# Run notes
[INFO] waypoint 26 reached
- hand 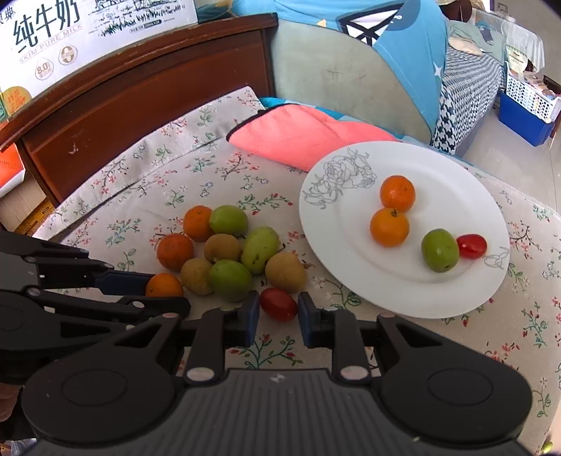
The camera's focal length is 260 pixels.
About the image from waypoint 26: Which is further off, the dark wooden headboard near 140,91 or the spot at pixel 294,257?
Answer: the dark wooden headboard near 140,91
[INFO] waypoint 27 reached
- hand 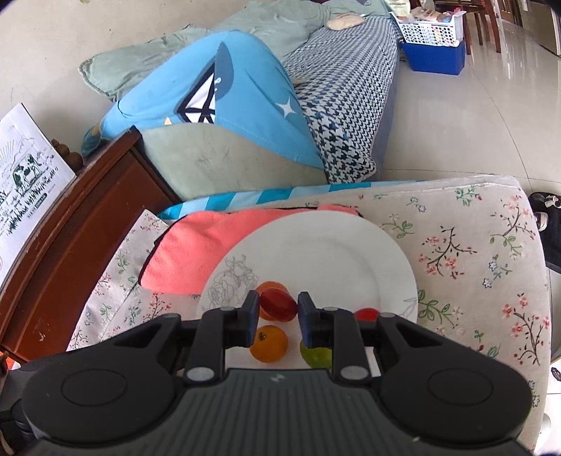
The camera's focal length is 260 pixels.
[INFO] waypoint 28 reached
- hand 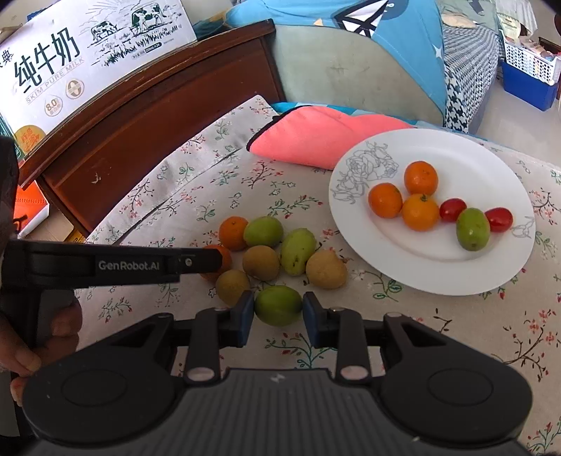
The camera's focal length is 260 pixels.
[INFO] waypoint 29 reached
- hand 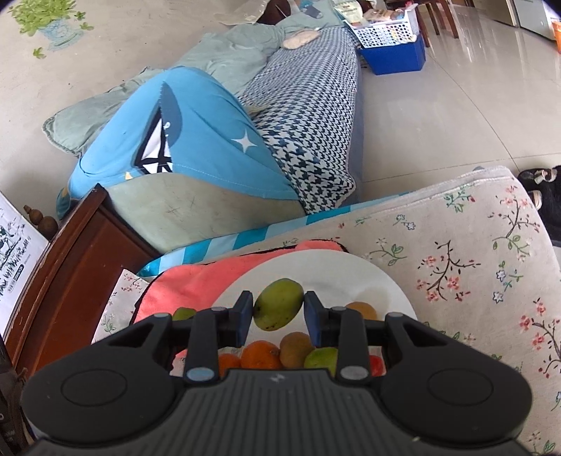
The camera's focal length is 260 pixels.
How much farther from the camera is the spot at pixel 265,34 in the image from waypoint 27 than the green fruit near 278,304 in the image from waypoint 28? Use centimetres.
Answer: 73.5 centimetres
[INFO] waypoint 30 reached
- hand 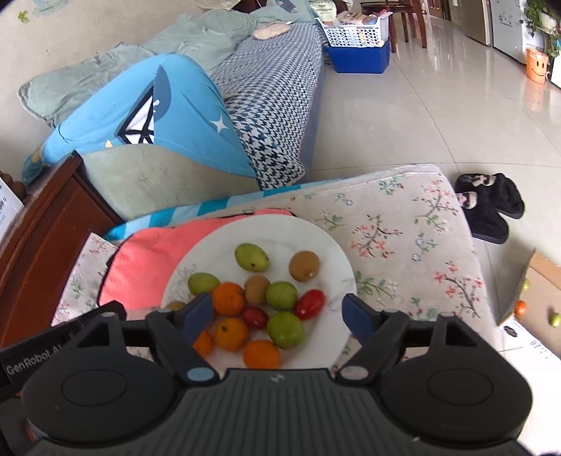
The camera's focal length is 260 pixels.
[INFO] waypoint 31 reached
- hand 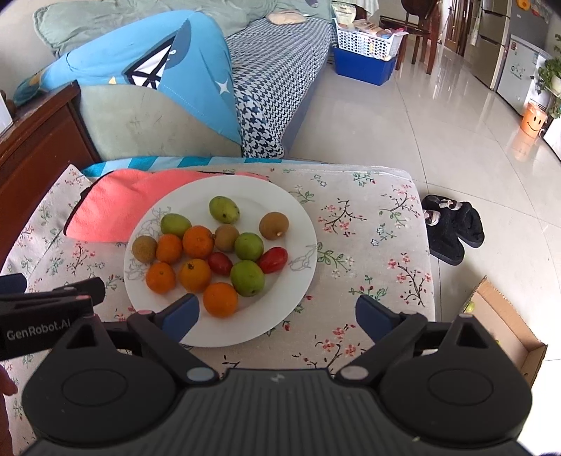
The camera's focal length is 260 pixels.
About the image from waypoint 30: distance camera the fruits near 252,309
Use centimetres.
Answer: 23.0 centimetres
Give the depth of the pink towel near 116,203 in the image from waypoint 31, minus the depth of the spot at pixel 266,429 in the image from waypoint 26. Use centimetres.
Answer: 26.0 centimetres
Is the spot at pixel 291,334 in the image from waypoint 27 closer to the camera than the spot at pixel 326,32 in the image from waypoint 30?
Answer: yep
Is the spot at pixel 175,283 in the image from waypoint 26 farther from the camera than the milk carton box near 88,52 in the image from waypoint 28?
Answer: nope
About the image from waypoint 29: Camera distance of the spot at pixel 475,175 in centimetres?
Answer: 20.6 centimetres
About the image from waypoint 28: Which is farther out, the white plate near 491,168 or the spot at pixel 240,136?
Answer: the spot at pixel 240,136
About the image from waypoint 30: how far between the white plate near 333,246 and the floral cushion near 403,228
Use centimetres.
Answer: 8.3 centimetres
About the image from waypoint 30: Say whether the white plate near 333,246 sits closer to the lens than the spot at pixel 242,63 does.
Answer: yep
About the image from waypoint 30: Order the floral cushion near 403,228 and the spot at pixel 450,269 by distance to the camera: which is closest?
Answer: the spot at pixel 450,269
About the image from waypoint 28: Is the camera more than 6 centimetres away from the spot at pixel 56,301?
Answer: yep
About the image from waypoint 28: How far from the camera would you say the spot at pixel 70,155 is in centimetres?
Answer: 26.3 centimetres
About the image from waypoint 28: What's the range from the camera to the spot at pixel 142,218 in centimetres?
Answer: 33.6 centimetres
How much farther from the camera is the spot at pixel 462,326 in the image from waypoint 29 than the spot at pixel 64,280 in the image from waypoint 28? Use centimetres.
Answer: 6.0 centimetres
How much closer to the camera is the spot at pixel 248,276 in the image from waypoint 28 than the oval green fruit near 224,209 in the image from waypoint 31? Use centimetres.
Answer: 5.6 centimetres
